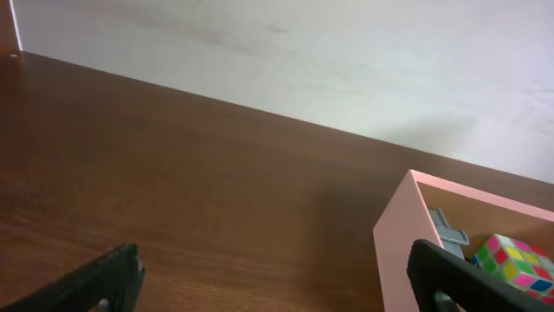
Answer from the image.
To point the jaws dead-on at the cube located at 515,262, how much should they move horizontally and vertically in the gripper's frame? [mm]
242 millimetres to the right and 149 millimetres down.
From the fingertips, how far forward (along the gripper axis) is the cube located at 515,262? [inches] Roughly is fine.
5 inches.
